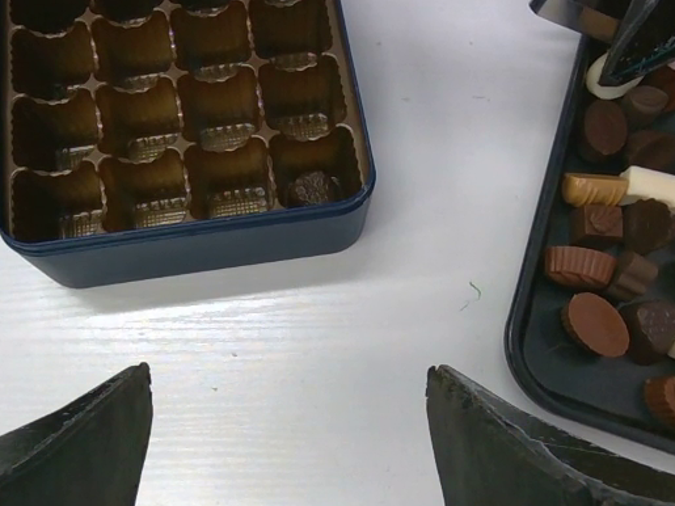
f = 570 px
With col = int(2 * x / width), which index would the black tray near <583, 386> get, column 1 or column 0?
column 1
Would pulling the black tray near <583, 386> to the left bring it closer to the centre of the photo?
yes
